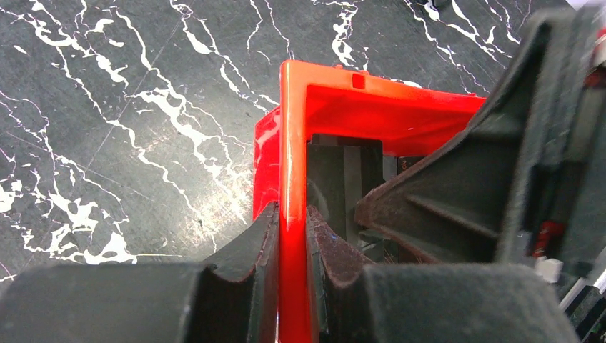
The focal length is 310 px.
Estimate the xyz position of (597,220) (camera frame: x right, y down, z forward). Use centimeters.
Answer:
(9.7, 1.5, 9.9)

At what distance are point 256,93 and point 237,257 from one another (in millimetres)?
196

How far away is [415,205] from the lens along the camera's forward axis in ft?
0.489

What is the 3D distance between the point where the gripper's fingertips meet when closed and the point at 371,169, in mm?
80

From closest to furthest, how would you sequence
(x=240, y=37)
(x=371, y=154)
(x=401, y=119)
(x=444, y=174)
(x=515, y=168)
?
1. (x=515, y=168)
2. (x=444, y=174)
3. (x=401, y=119)
4. (x=371, y=154)
5. (x=240, y=37)

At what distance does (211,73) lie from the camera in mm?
255

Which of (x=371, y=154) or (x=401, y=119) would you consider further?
(x=371, y=154)

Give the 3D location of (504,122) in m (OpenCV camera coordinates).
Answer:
(0.076, -0.019, 0.112)

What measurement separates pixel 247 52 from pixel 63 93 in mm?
146

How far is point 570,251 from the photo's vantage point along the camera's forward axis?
0.106m

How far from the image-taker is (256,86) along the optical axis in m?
0.258

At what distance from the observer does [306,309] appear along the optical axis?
0.119 meters

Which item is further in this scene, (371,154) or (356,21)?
(356,21)

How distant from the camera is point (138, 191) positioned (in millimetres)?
227

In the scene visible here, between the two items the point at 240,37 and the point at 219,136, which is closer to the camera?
the point at 219,136

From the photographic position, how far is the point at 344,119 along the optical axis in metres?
0.167

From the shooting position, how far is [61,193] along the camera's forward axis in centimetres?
21.9

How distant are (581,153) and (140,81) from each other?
270mm

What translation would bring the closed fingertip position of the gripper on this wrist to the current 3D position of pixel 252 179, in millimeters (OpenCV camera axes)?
(-33, -14, 92)

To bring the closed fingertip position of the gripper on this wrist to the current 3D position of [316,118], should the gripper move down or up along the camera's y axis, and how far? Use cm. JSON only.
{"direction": "up", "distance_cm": 4.7}

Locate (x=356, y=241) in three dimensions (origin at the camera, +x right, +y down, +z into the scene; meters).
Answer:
(0.039, 0.044, 0.203)

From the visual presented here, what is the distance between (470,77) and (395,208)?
0.207m

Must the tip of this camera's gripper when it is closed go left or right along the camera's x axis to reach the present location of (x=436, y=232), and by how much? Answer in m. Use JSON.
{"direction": "right", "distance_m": 0.067}

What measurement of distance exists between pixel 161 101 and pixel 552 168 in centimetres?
24.5

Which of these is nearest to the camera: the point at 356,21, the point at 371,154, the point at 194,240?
the point at 371,154

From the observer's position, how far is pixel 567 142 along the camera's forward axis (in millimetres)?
96

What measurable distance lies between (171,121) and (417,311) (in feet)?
0.804
